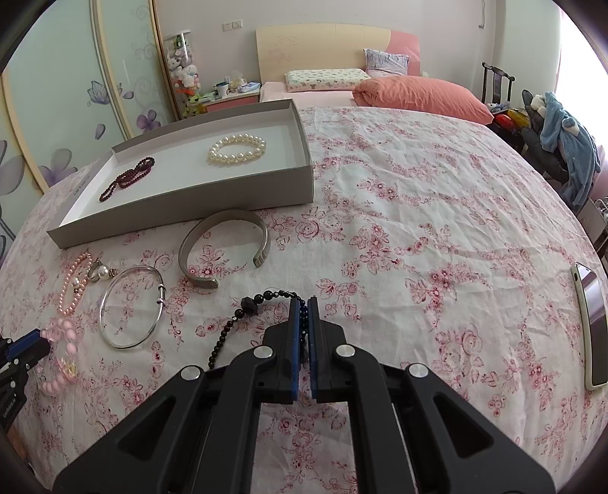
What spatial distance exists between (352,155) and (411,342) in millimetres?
194

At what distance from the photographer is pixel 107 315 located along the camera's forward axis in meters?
0.127

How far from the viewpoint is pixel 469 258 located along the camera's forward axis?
143 millimetres

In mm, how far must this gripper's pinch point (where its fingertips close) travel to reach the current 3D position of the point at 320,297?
13

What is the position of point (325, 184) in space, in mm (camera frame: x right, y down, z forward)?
(19, -55, 203)

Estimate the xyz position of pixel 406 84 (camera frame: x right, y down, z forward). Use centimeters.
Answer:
(50.6, -79.8, 86.2)

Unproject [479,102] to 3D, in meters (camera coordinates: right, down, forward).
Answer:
(0.938, -0.774, 0.799)

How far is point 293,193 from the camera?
6.87 inches

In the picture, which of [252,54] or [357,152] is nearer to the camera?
[357,152]

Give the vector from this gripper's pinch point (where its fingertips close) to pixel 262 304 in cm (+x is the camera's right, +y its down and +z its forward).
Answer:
(-2.5, -0.3, 0.4)

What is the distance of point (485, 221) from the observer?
0.165 meters

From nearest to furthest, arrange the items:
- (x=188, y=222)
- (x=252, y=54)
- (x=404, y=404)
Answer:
(x=404, y=404) < (x=188, y=222) < (x=252, y=54)

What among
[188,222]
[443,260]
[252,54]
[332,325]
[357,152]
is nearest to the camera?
[332,325]

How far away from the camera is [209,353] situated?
0.115 m

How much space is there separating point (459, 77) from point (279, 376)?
3.021 meters

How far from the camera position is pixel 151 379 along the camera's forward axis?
0.101m

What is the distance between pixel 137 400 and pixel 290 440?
0.308 ft

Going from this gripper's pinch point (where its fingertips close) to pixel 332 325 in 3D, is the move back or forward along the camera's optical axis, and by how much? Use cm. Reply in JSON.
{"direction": "back", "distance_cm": 3.3}

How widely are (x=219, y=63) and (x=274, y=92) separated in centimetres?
73.9

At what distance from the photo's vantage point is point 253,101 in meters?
1.591

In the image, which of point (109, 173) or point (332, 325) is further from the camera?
point (109, 173)

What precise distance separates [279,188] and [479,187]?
215 millimetres

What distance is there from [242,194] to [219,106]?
1.904 metres

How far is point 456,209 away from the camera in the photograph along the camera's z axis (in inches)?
6.96

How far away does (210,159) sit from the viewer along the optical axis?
24.9 centimetres

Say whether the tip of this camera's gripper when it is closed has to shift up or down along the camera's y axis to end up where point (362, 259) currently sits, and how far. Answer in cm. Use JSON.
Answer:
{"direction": "up", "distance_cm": 2.8}

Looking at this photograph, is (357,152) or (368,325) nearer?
(368,325)
